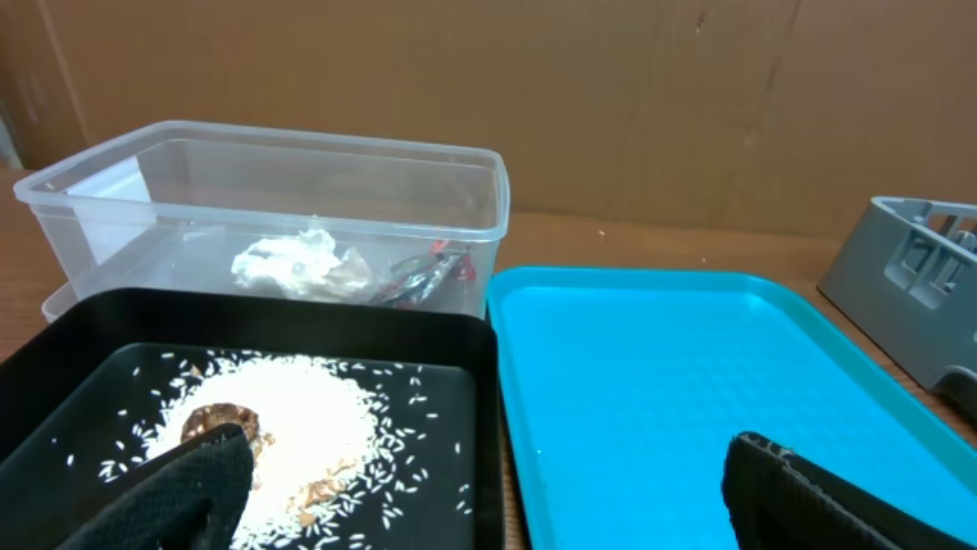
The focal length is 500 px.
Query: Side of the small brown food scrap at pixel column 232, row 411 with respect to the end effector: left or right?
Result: left
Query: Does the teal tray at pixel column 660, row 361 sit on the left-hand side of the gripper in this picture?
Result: No
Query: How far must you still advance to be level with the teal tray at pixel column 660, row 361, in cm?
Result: 24.9
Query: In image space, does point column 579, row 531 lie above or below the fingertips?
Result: Below
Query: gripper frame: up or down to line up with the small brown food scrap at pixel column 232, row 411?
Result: down
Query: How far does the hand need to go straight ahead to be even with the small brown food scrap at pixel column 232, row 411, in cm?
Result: 13.3
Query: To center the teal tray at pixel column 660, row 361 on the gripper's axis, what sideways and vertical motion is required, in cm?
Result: 13.3 right, 15.9 down
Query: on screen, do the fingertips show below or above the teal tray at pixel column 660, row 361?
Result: Below
